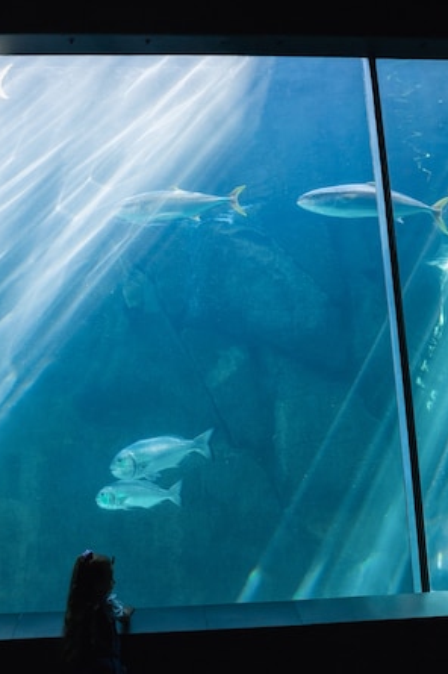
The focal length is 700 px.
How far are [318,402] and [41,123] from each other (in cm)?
1000

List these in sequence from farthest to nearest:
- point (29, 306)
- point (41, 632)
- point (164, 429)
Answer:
point (29, 306), point (164, 429), point (41, 632)

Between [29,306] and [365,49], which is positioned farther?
[29,306]

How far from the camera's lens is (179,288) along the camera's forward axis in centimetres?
1736

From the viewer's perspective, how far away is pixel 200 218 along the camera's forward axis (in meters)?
18.1

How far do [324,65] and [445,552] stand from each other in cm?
1272

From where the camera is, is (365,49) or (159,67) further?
(159,67)

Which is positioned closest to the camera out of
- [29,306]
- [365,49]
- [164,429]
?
[365,49]

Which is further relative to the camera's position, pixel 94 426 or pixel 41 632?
pixel 94 426

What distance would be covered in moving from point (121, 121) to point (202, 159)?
2.21 m

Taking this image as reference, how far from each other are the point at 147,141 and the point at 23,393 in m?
7.20

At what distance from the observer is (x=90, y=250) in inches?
749

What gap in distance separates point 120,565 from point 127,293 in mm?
5941

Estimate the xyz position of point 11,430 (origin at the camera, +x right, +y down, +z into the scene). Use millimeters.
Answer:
(-5289, 2338, 17301)

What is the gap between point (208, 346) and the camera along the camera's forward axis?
15601mm

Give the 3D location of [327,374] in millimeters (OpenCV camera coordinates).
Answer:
(2301, 847, 15565)

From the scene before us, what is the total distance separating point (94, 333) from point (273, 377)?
5035mm

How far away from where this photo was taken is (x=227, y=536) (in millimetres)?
16976

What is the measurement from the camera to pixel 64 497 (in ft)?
49.5

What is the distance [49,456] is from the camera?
1475 centimetres

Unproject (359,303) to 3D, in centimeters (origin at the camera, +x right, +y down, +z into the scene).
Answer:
(317, -77, 1651)

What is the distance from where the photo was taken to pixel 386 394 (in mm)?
15686

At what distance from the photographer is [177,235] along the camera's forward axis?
1853 cm
